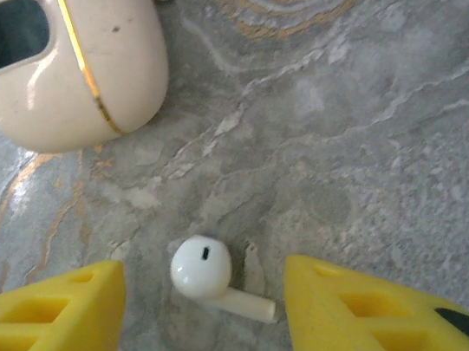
If you stood in front of the camera facing into its lens, which hand would be on the side of the beige case at (x=95, y=85): left or right? Right.
Would pulling the beige case at (x=95, y=85) to the left bring it closer to the centre of the photo? No.
